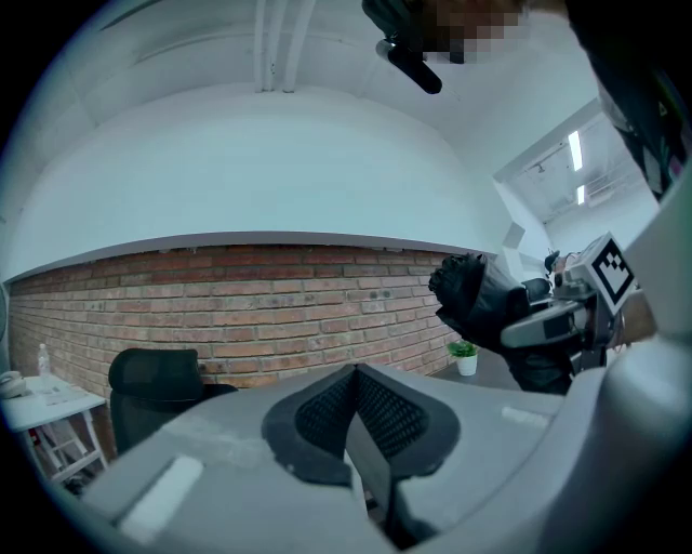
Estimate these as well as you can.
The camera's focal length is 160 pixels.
the umbrella near [480, 299] depth (from camera): 0.14 m
far object the point at [406, 303] vs the point at [276, 339]: The point at [406, 303]
direct distance the umbrella near [480, 299]–the point at [218, 376]: 0.74 m
the point at [280, 183] depth estimate: 0.54 m
the point at [369, 183] z distance from camera: 0.68 m
greater camera distance (the point at [401, 343], the point at [218, 376]): The point at [401, 343]
the point at [395, 332] camera depth: 0.70 m
est. distance the point at [406, 303] to the point at [280, 183]: 0.75 m
